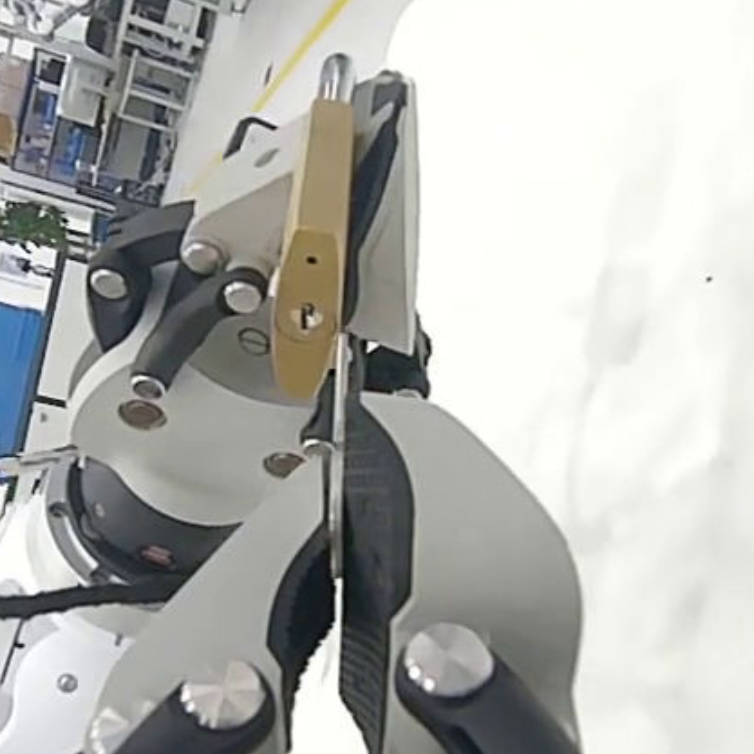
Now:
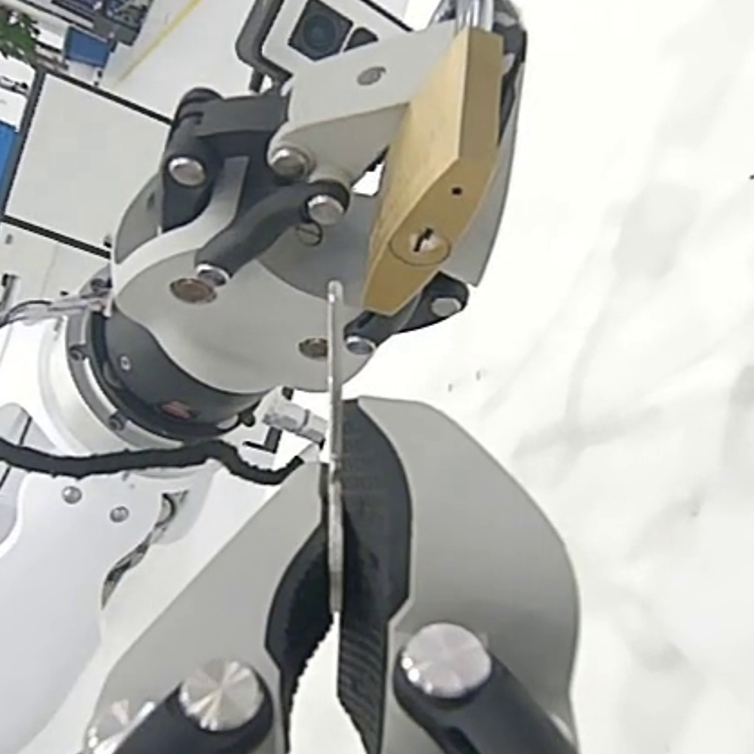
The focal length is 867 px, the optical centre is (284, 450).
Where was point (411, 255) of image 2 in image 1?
moved
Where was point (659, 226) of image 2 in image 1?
[622, 314]
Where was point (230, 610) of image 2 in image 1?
moved
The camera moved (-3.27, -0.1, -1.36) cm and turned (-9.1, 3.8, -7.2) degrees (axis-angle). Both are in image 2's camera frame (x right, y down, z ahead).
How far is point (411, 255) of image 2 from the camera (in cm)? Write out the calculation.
Same point in image 1: it moved, so can't triangulate
Depth ≈ 21.2 cm
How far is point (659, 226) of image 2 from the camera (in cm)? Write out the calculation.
Same point in image 1: (622, 314)
Lens distortion: small
Without the rotation = (622, 314) rotated by (9.1, -3.8, 7.2) degrees = (591, 215)
Parallax in x = 591 − 659 = -68 px
Pixels from centre = 591 − 284 = 307 px
Depth = (focal length × move right − pixels from centre × move ahead) / parallax = (867 × (-3.27) − 307 × (-1.36)) / (-68) = (-2835.09 − (-417.52)) / (-68) = -2417.57 / (-68) = 35.6 cm
